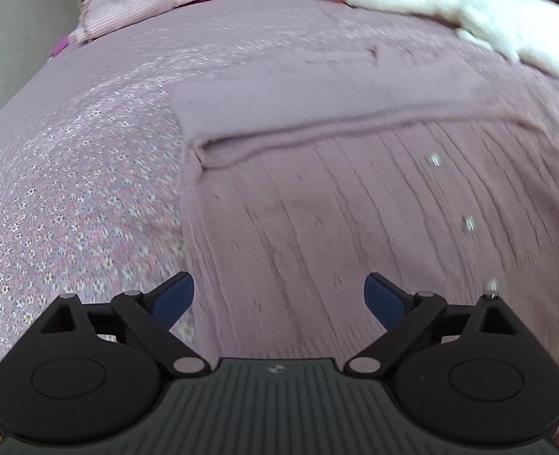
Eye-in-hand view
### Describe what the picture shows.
A mauve-pink garment with pale buttons lies partly folded on a bed with a small floral print, with a black two-fingered gripper in the foreground and something white and fluffy at the top right.

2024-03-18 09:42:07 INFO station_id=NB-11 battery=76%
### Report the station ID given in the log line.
The station ID is NB-11.

### What is the depth value of the spot at (488,24)?
41.7 cm.

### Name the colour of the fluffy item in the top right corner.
The fluffy item is white.

### Please compute the straight-line distance between the spot at (189,32) and the spot at (397,122).
56.3 cm.

### What is the direct line distance between the spot at (321,208) and the sweater located at (338,204)?
1.5 cm.

### Depth estimate for the spot at (379,427), please.
4.3 cm.

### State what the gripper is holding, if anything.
The gripper is open and isn't holding anything.

